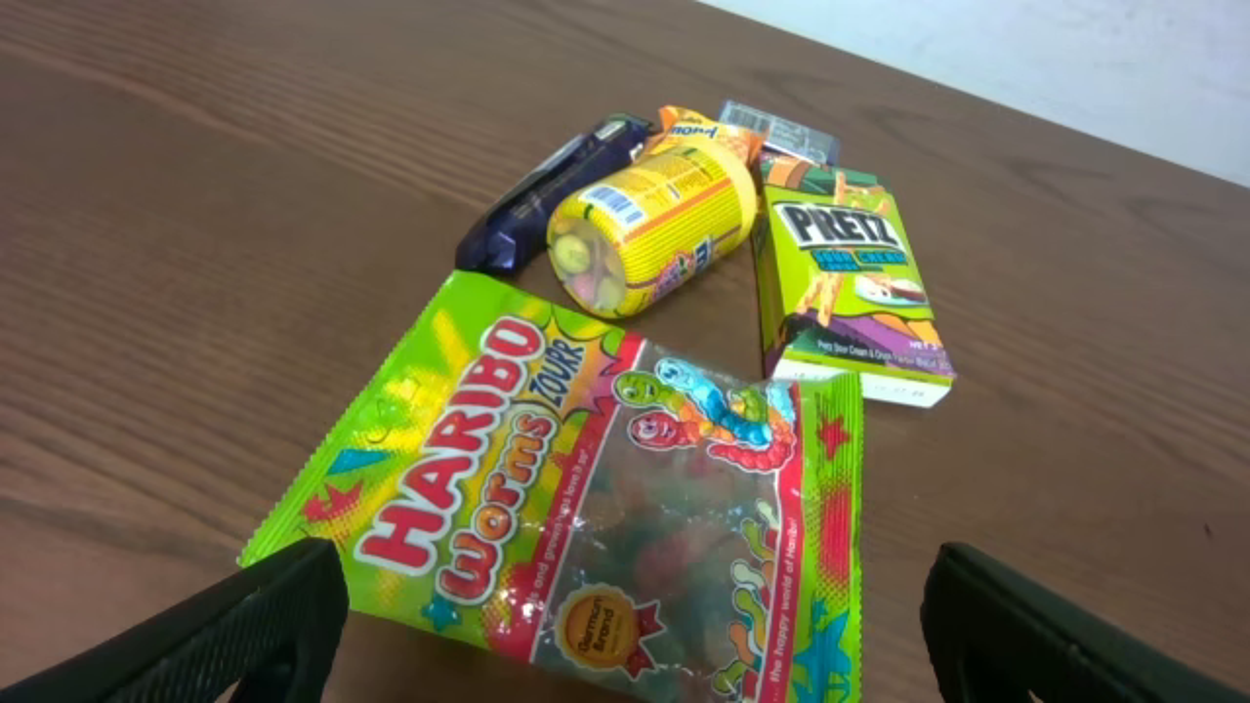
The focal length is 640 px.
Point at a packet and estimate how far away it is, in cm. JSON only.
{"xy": [583, 500], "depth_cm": 20.8}
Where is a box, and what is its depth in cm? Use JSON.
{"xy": [844, 295], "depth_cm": 28.5}
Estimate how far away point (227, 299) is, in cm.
25.5
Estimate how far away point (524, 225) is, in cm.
28.1
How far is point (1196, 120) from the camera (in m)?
0.522
